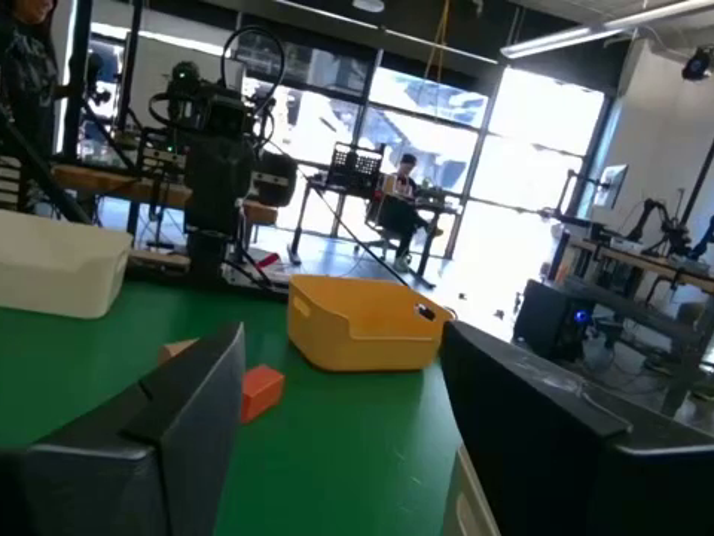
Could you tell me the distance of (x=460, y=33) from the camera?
4294 mm

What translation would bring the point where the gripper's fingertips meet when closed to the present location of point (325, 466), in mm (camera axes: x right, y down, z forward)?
(-27, 147, 289)

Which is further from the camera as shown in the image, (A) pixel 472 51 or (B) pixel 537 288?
(A) pixel 472 51

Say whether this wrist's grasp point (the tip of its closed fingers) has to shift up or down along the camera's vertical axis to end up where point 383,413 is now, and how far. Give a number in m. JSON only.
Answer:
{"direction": "down", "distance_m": 0.134}

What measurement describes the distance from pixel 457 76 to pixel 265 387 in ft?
14.663

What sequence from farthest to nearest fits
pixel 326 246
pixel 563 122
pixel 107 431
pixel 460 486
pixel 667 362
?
pixel 563 122 > pixel 326 246 > pixel 667 362 > pixel 460 486 > pixel 107 431

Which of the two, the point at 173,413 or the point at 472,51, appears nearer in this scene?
the point at 173,413

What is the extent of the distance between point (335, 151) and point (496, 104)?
1.645 metres

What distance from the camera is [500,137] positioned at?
4.611 m

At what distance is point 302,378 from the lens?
1.769 ft

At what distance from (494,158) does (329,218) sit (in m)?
1.682

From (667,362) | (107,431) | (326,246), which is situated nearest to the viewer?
(107,431)

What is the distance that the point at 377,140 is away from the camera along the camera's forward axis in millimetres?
4353

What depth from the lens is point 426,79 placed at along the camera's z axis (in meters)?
4.349

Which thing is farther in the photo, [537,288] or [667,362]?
[537,288]

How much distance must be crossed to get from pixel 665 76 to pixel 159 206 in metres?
4.756

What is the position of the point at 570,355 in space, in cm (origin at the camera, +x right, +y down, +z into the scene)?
(144.5, 59.2, 344.2)

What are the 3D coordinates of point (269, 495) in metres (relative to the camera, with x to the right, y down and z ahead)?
(-0.064, 0.166, 0.349)

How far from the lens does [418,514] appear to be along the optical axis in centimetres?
37.5

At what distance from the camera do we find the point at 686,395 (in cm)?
301.5

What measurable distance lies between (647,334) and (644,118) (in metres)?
2.178

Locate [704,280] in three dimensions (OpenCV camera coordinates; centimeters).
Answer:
(191.4, 6.9, 284.9)

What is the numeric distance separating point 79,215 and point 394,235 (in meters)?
3.626

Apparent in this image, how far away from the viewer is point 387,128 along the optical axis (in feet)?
14.316

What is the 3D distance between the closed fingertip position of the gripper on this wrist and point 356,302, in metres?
0.589

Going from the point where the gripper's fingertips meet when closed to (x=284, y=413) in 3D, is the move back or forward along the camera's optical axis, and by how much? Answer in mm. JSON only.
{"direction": "forward", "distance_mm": 351}

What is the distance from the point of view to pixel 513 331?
363.1 cm
